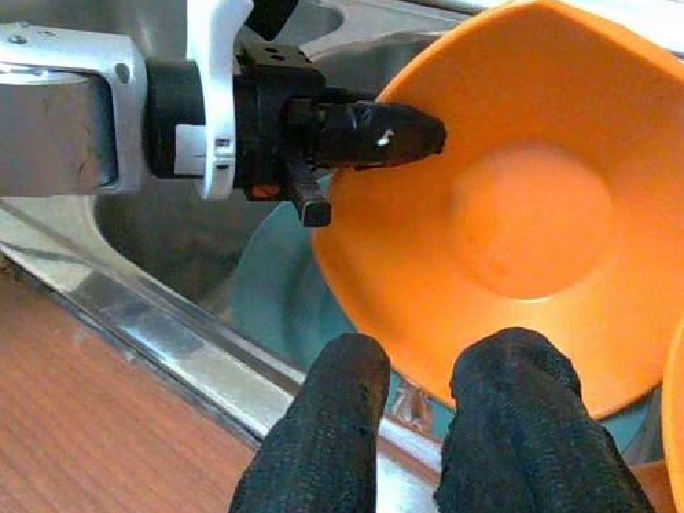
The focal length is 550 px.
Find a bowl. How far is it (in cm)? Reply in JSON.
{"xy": [543, 209], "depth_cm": 29.1}
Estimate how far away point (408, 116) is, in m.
0.25
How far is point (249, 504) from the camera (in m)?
0.06
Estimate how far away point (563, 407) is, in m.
0.07
